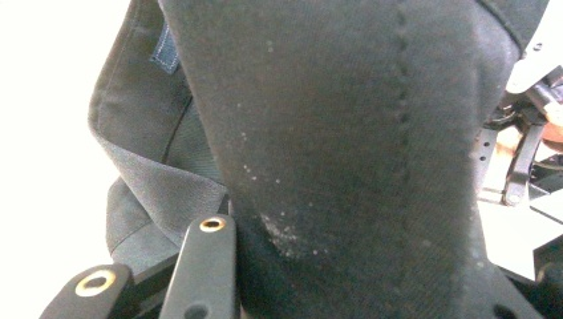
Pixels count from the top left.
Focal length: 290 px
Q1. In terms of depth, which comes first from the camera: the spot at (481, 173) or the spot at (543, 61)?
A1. spot at (543, 61)

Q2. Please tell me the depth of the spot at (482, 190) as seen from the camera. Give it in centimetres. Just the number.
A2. 19.9

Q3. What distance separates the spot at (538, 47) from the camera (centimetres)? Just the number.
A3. 15.6

